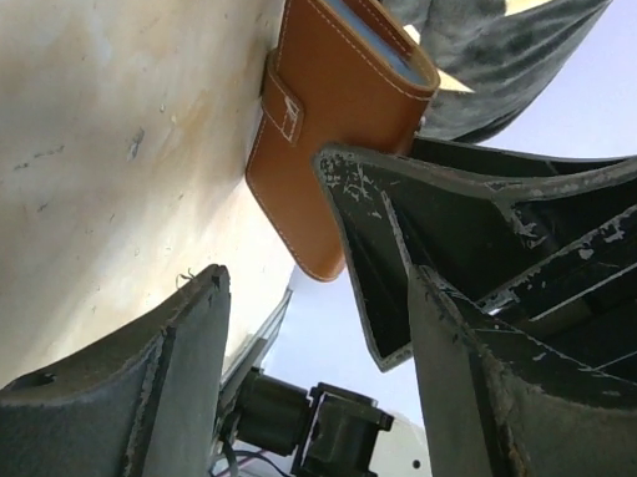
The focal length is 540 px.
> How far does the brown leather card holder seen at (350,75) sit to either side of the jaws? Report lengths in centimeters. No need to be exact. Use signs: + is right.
1
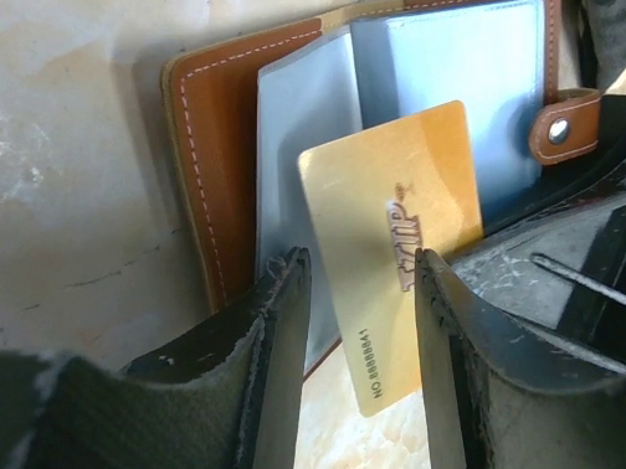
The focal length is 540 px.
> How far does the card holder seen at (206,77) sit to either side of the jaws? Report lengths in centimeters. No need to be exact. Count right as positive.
-3
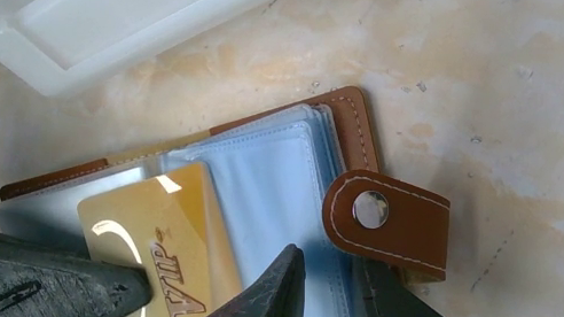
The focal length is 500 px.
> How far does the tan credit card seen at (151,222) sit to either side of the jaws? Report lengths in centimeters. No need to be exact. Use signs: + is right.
-6
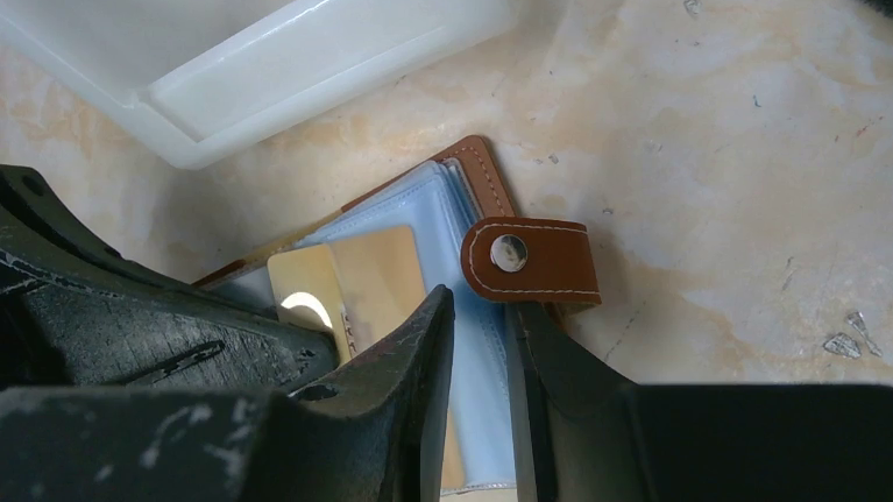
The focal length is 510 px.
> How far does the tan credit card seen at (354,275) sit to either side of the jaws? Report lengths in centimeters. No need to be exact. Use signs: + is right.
-4
